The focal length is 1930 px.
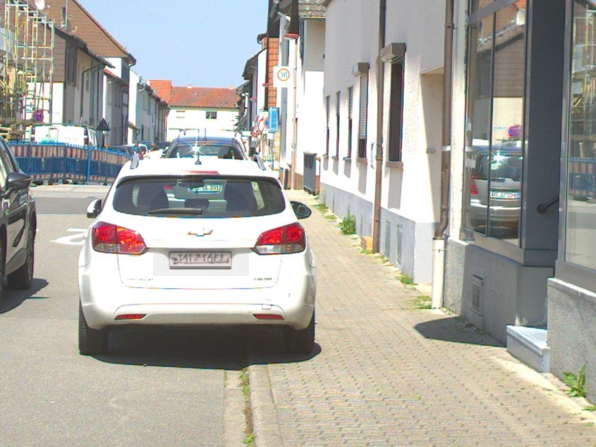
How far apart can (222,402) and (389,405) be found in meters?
1.28

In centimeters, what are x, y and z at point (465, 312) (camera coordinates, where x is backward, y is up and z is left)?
(-1851, -85, -161)

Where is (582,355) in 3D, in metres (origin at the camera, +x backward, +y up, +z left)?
(-12.33, -0.84, -1.81)

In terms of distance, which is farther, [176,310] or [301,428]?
[176,310]

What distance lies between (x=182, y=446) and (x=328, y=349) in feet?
14.8

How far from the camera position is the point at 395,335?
16.3 metres

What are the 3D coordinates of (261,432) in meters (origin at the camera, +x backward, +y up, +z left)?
(-10.98, -1.17, 0.21)

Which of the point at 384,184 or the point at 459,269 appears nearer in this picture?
the point at 459,269

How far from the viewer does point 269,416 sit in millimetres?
11678

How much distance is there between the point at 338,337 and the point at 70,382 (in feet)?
12.2

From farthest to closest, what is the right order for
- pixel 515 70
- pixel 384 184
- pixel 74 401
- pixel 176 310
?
pixel 384 184
pixel 515 70
pixel 176 310
pixel 74 401

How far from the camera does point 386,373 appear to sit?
1369 centimetres

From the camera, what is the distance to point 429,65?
916 inches

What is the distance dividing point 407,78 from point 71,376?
1335 centimetres

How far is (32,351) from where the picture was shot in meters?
14.6

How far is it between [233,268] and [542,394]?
285 centimetres

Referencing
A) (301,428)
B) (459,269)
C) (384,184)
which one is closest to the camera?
(301,428)

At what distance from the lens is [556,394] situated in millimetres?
12019

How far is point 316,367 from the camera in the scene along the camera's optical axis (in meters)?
13.9

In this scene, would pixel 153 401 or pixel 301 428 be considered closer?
pixel 301 428

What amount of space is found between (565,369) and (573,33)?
2786 millimetres

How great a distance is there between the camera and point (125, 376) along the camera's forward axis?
1338 cm

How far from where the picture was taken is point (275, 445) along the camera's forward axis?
34.2 feet
